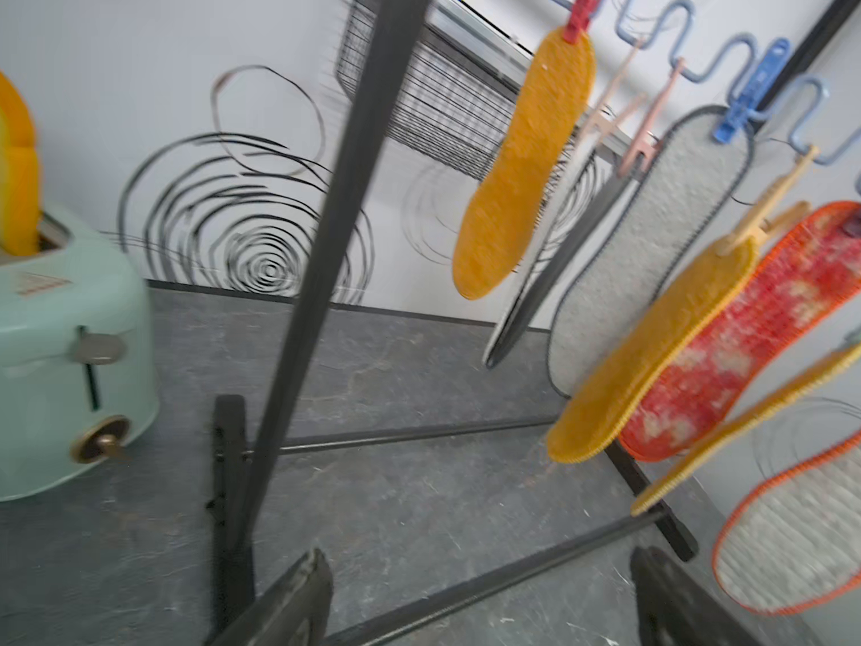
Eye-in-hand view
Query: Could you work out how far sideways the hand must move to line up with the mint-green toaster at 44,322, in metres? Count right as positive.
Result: -0.260
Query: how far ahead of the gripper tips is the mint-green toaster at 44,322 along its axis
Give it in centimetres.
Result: 14.8
